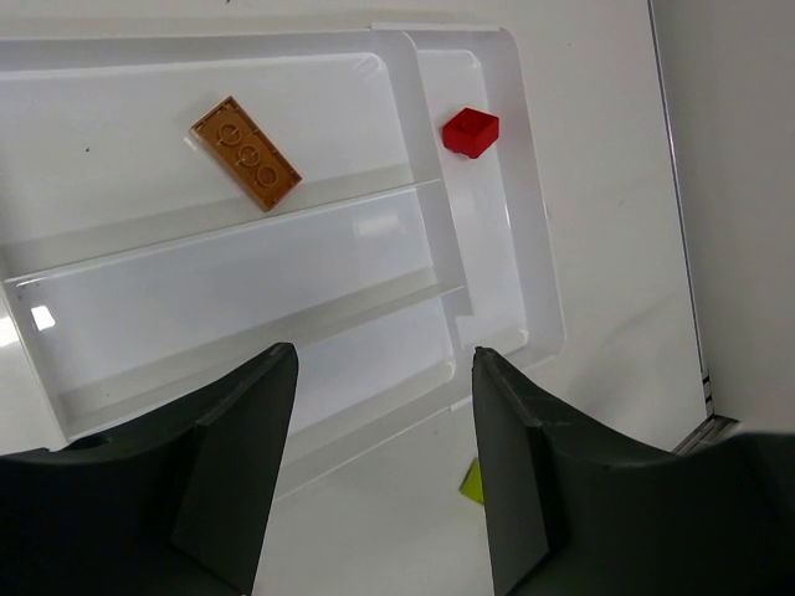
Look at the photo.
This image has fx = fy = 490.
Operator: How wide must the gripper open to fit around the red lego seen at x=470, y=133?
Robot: ~3.9 cm
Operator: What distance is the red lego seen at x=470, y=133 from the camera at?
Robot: ~37.0 cm
